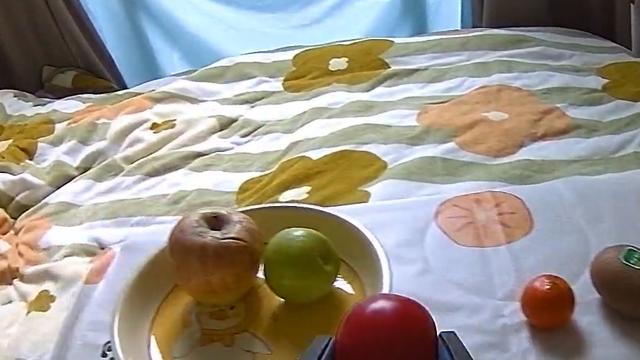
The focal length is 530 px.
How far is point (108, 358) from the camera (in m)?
0.34
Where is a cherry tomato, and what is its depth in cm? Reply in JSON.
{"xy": [386, 344], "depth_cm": 14.8}
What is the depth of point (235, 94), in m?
1.19
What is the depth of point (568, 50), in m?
1.21
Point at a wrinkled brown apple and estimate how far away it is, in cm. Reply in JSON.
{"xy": [214, 246], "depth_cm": 33.8}
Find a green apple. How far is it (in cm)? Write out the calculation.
Position in the image: (300, 260)
Edges: (263, 265), (339, 265)
Size in pixels = 339 − 263 = 76 px
Physical size ≈ 5.2 cm
Depth = focal length × physical size ÷ size in pixels = 530 × 5.2 ÷ 76 = 36.3 cm
